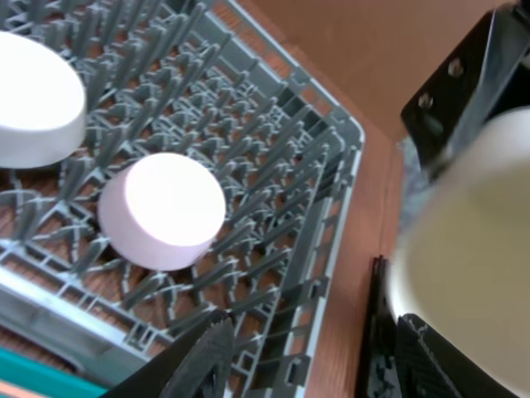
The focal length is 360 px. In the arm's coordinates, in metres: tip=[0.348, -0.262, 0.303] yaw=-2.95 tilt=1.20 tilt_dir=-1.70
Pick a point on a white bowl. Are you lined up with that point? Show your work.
White bowl: at (23, 100)
Where the gripper would land if it went straight down: below the image
Offset right in the image ≈ -0.124 m
Offset up in the image ≈ 0.197 m
Image right, in the arm's axes = (cos(yaw), sin(yaw)) = (cos(-2.95), sin(-2.95)) = (-0.982, -0.190)
Image up, in the arm's axes = (-sin(yaw), cos(yaw)) = (0.190, -0.982)
Move = offset right × image right + offset up × image up = -0.124 × (-0.982, -0.190) + 0.197 × (0.190, -0.982) = (0.159, -0.170) m
New position = tip + move = (0.348, -0.262) + (0.159, -0.170) = (0.507, -0.432) m
Distance to move = √(0.159² + (-0.170)²) = 0.233 m
Lined up (within 0.02 m)? 0.233 ≥ 0.02, so no
